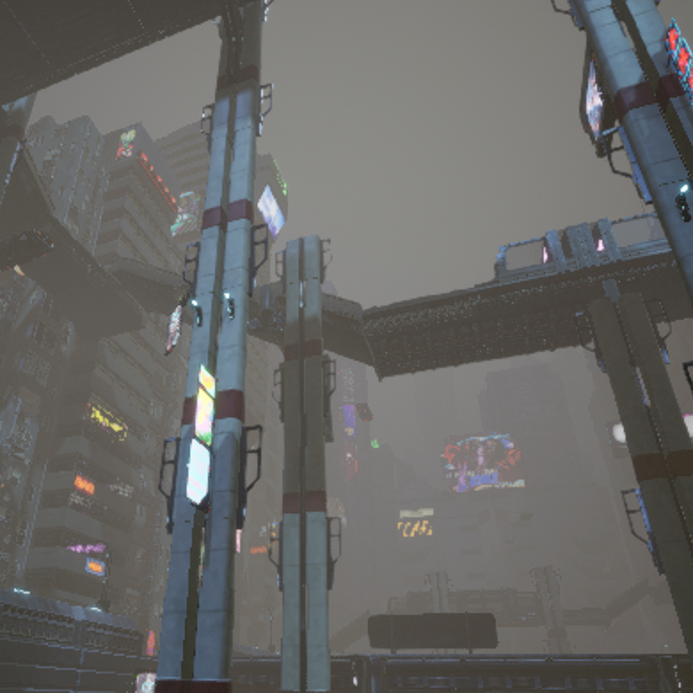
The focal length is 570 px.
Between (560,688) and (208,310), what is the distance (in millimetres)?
24578

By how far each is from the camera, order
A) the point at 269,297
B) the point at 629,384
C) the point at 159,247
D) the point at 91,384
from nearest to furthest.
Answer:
the point at 629,384 → the point at 269,297 → the point at 91,384 → the point at 159,247

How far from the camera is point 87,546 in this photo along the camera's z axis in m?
41.3

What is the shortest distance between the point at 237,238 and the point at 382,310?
42.2ft

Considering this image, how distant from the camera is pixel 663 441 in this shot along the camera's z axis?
84.0 feet

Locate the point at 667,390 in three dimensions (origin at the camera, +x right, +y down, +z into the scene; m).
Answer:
(13.42, 2.09, 26.40)

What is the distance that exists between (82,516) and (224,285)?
96.8 ft

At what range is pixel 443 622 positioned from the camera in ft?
115

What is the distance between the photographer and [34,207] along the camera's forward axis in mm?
37098

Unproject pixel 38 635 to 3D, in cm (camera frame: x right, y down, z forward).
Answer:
(-1454, 1363, 2371)

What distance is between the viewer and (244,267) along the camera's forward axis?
22061 mm

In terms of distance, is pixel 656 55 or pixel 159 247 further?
pixel 159 247

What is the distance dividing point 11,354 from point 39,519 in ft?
42.6

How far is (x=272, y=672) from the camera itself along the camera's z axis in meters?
30.4

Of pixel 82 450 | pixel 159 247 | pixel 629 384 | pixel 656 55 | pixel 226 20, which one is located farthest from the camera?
pixel 159 247

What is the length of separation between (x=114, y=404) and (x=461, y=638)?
110 ft

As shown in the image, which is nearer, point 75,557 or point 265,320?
point 265,320

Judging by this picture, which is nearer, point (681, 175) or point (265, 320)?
point (681, 175)

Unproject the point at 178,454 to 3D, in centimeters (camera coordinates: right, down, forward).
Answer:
(-578, 370, 1850)

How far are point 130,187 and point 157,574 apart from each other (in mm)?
40407

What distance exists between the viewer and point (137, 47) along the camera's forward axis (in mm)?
32436

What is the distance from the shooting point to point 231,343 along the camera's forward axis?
2008cm

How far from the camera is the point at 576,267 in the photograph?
32627 millimetres
